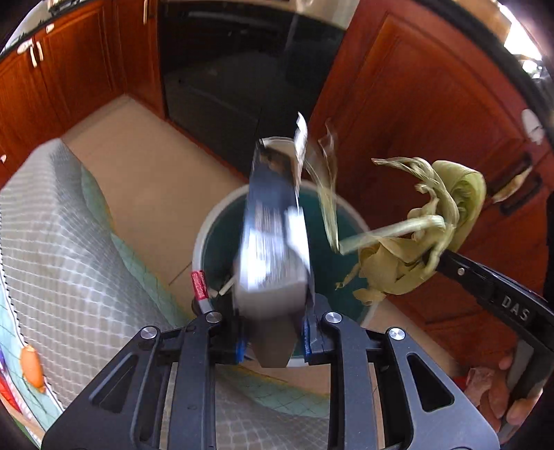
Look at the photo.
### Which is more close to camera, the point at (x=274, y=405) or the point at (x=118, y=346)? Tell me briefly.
The point at (x=118, y=346) sits closer.

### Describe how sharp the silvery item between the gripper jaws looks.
It looks blurred, as if in motion.

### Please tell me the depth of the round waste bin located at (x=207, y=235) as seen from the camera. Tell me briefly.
It's about 23.7 cm away.

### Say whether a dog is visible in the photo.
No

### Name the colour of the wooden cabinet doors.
Reddish brown

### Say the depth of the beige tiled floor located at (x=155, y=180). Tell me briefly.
Estimated at 73.1 cm.

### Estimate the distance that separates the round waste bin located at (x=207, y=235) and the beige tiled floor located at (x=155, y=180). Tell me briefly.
Around 64.6 cm.

